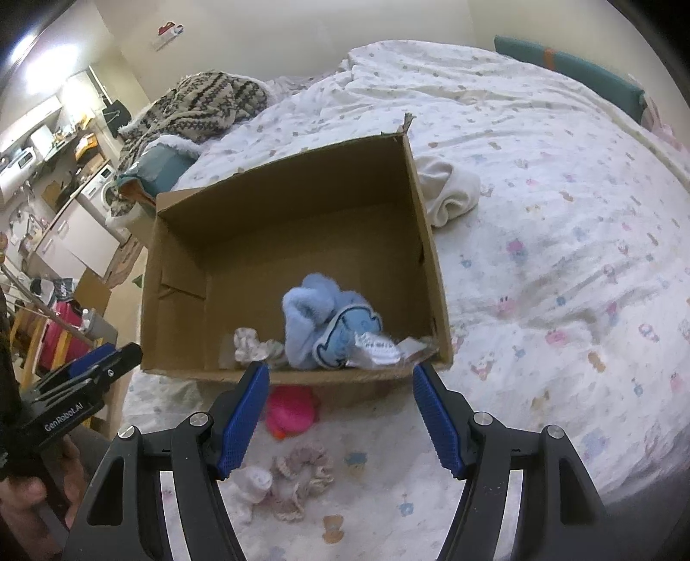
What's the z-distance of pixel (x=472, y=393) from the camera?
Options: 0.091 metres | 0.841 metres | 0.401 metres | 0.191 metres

0.191 metres

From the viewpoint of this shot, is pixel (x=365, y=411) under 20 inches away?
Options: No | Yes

Yes

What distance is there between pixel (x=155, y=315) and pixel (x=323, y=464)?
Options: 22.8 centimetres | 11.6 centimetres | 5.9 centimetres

22.8 centimetres

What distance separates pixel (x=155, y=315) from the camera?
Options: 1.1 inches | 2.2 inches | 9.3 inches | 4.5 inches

9.3 inches

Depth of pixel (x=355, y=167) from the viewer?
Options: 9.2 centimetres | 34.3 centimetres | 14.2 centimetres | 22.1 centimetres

22.1 centimetres

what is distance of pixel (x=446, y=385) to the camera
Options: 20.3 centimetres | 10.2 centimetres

20.3 centimetres

